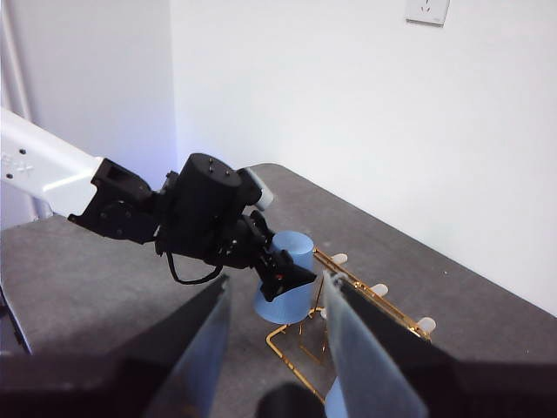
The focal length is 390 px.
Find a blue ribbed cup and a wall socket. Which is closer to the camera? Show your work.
Blue ribbed cup: at (289, 308), depth: about 52.0 cm
Wall socket: at (432, 13), depth: about 73.1 cm
Comparison: 52.0 < 73.1
Answer: blue ribbed cup
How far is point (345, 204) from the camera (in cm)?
103.6
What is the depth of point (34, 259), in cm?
74.0
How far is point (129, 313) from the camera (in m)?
0.66
